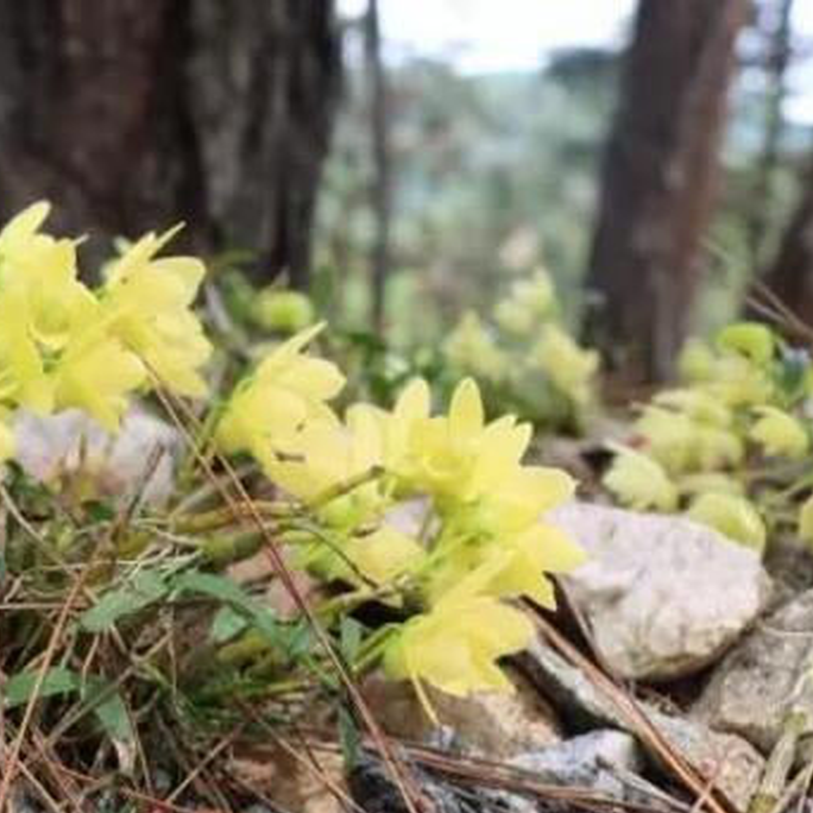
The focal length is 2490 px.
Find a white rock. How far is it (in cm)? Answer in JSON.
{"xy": [659, 590], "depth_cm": 68.6}
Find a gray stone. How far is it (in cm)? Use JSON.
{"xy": [676, 728], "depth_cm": 63.7}
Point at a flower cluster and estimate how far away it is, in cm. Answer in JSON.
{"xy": [421, 481], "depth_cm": 57.2}
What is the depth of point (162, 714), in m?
0.60
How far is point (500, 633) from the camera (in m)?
0.56
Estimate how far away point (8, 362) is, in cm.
56.9
